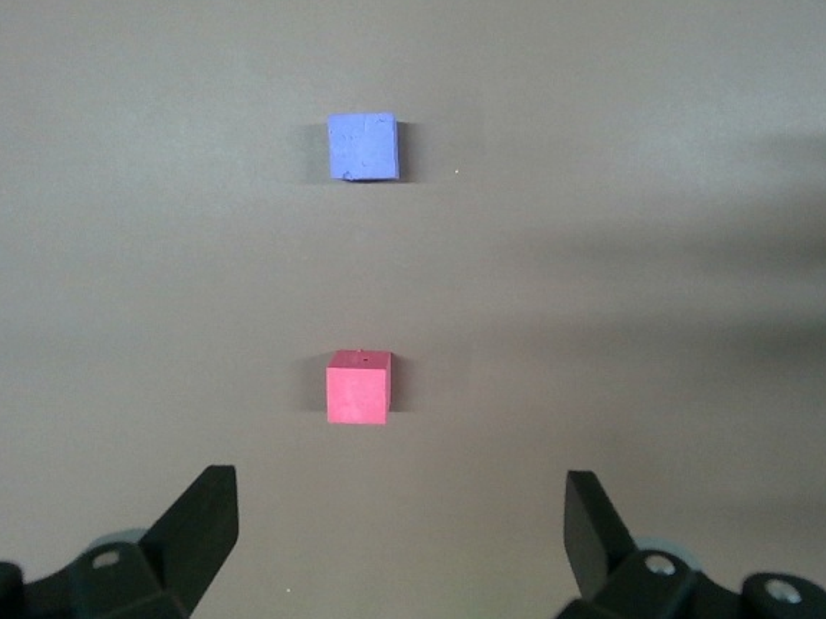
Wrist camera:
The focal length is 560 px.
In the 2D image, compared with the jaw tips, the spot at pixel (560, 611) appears lower.
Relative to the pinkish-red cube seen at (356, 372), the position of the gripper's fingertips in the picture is lower.
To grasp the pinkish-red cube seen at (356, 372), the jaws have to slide left.
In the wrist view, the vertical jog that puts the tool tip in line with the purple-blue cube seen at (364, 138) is 7 inches up.
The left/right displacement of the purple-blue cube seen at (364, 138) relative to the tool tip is 2 inches left.
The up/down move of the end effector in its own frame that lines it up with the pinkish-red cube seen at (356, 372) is 2 inches down.
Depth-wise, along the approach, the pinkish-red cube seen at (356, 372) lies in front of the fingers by 15 inches.
